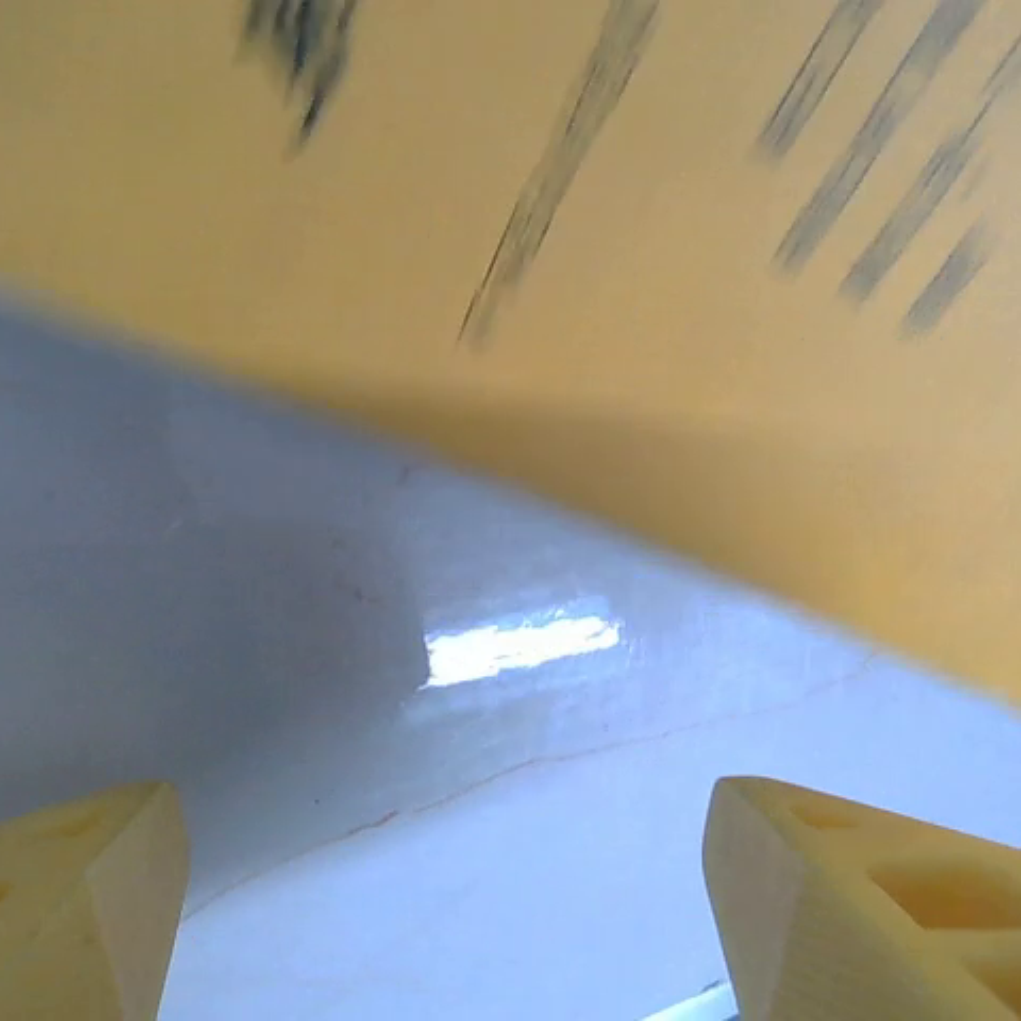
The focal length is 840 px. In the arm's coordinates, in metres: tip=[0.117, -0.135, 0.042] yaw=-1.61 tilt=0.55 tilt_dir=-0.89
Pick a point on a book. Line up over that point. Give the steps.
Book: pixel (494, 171)
Going straight down, the gripper lands at: (373, 741)
Offset right in the image ≈ -0.006 m, after correcting for the viewing angle (in raw pixels, the point is right of the landing spot)
Offset up in the image ≈ 0.063 m
Image right, in the arm's axes = (cos(yaw), sin(yaw)) = (cos(-1.61), sin(-1.61)) = (-0.039, -0.999)
Image up, in the arm's axes = (-sin(yaw), cos(yaw)) = (0.999, -0.039)
Move = offset right * image right + offset up * image up = -0.006 * (-0.039, -0.999) + 0.063 * (0.999, -0.039) = (0.063, 0.004) m
Target = tip + move = (0.117, -0.135) + (0.063, 0.004) = (0.180, -0.131) m
Distance to move = sqrt(0.063^2 + 0.004^2) = 0.063 m
Lined up before moving (within 0.02 m)? 0.063 >= 0.02, so no
